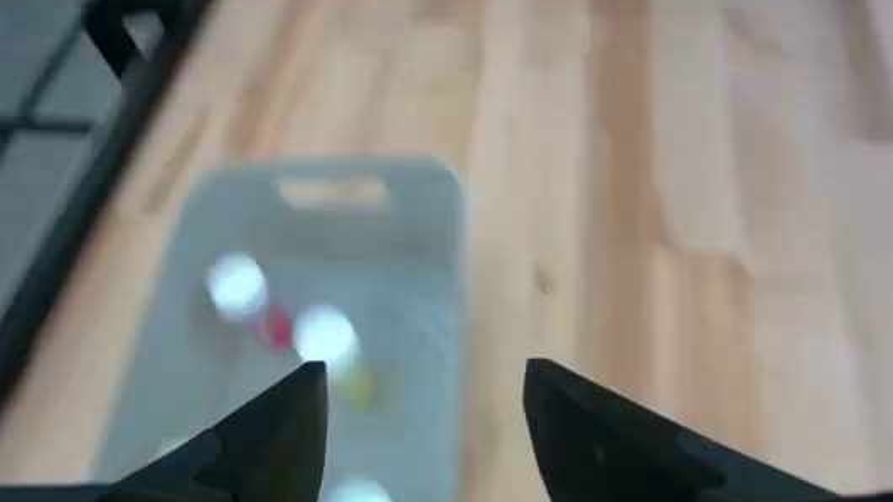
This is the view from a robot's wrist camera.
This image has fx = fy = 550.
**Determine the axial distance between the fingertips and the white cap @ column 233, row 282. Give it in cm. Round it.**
15

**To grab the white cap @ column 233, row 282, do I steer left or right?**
left

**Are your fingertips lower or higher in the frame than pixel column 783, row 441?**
higher

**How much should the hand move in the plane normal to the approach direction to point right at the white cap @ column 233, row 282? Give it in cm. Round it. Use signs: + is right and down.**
(-8, 3)

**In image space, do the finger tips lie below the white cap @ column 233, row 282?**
yes

